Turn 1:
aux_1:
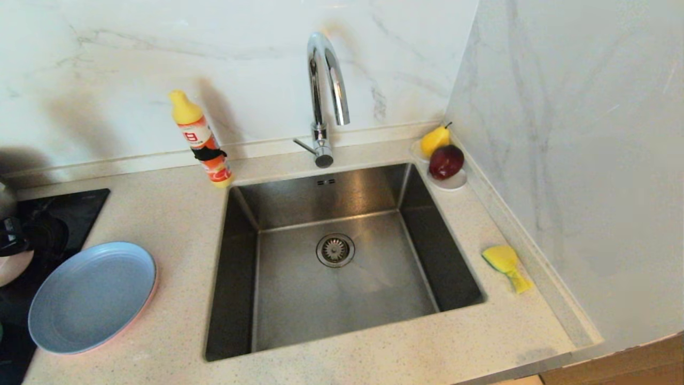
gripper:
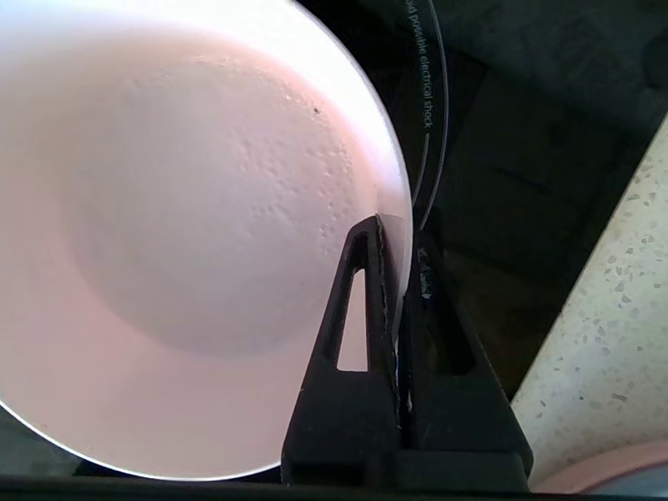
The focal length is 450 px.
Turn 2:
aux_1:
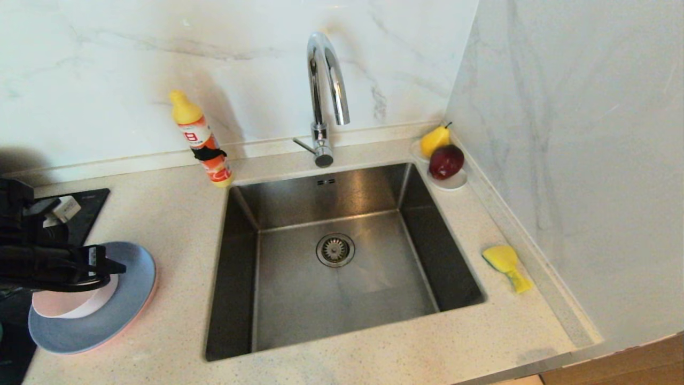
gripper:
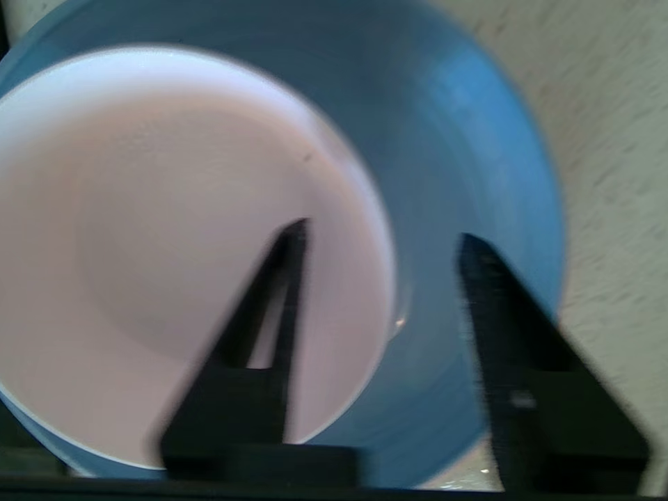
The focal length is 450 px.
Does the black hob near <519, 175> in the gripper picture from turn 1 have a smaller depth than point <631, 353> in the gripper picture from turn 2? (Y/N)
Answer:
Y
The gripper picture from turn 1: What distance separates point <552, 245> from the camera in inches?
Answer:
approximately 6.4 in
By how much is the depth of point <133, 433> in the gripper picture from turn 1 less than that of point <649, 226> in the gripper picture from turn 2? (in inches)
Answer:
1.3 in
